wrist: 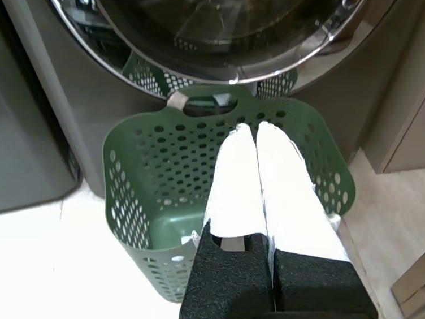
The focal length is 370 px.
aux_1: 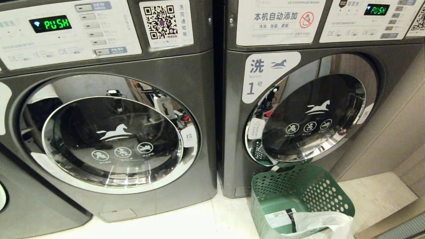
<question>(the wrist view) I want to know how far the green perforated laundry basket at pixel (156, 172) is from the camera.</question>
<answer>Approximately 0.758 m</answer>
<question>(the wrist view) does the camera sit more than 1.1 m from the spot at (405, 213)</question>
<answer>No</answer>
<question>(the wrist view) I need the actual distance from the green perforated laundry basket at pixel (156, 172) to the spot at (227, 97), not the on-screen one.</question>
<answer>Approximately 0.227 m</answer>
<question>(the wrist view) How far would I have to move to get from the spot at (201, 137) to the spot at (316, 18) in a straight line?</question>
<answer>Approximately 0.296 m</answer>
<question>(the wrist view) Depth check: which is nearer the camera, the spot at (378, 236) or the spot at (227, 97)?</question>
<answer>The spot at (227, 97)</answer>
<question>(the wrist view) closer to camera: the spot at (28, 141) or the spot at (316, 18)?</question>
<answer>The spot at (316, 18)</answer>
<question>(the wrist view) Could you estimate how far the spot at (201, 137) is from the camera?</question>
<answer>Approximately 0.714 m</answer>
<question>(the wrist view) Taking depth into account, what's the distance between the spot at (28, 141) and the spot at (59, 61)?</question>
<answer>Approximately 0.227 m</answer>
